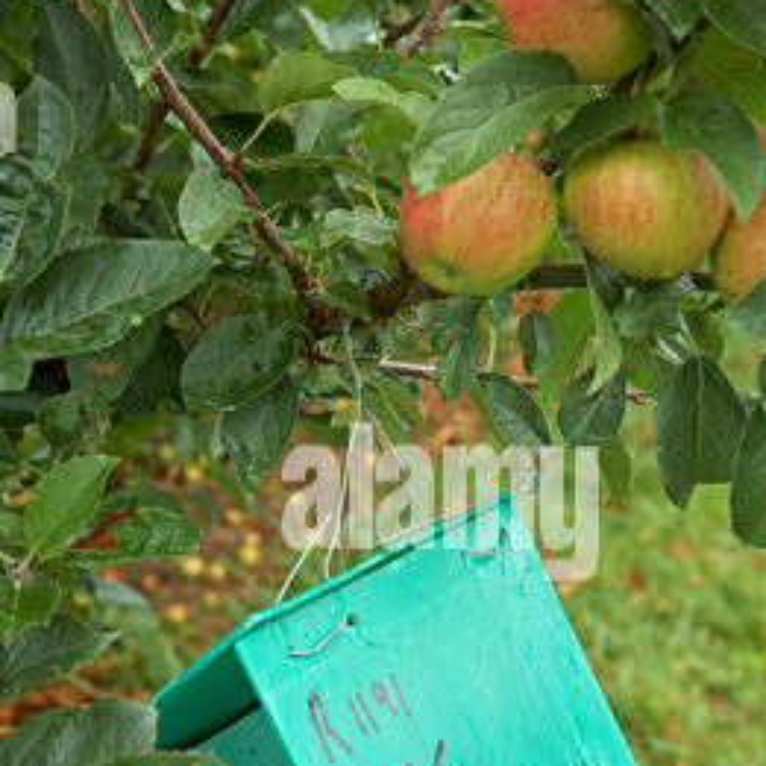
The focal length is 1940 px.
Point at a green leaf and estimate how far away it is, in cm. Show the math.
Position in the image: (491, 112)
Endpoints: (412, 171), (564, 60)
Size in the image = sqrt((564 - 412)**2 + (171 - 60)**2) = 188 px
True size ~ 7.5 cm
Distance from the camera = focal length * true size / size in the image = 1940 * 7.5 / 188 = 77.4 cm
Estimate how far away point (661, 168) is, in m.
0.80
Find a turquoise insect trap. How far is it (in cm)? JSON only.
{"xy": [397, 764], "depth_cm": 93.3}
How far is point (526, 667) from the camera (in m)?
1.06
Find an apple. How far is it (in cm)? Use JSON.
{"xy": [576, 1], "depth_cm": 77.2}
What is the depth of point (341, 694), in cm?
90.7
